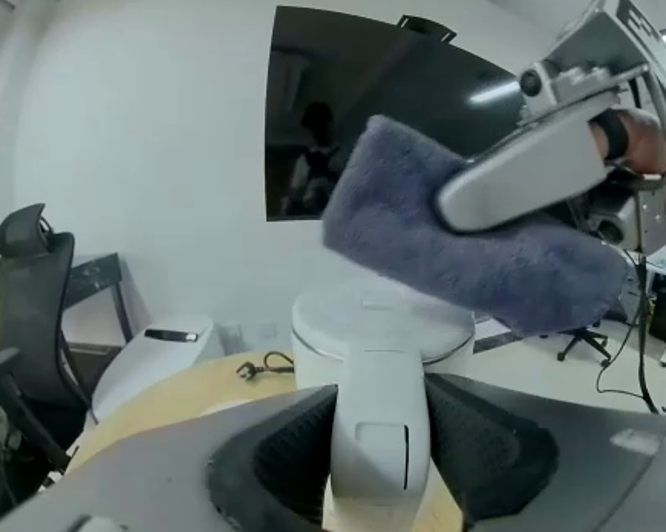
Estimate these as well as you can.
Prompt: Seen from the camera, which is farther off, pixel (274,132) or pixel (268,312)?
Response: Pixel (268,312), it's more distant.

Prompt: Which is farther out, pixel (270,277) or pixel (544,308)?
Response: Pixel (270,277) sits farther back.

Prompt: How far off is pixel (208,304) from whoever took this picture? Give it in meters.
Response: It's roughly 1.121 m from the lens.

